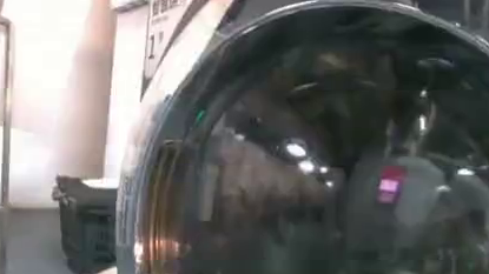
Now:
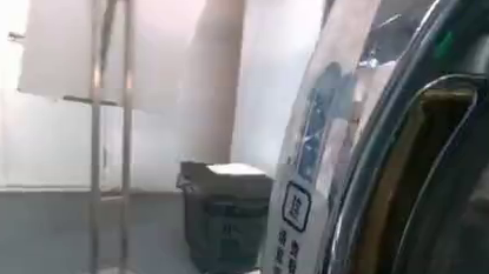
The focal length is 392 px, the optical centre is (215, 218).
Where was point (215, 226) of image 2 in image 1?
[91, 231]
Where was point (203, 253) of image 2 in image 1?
[80, 256]
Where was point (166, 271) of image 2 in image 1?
out of view
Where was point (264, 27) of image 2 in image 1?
[132, 61]
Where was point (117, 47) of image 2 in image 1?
out of view
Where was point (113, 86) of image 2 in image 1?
out of view
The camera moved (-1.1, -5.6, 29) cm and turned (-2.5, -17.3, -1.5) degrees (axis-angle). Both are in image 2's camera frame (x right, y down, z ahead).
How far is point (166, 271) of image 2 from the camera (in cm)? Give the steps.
In image 1: out of view, so can't triangulate
Estimated depth ~ 168.2 cm
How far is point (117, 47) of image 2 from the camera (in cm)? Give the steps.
In image 1: out of view, so can't triangulate
Estimated depth ~ 125.4 cm
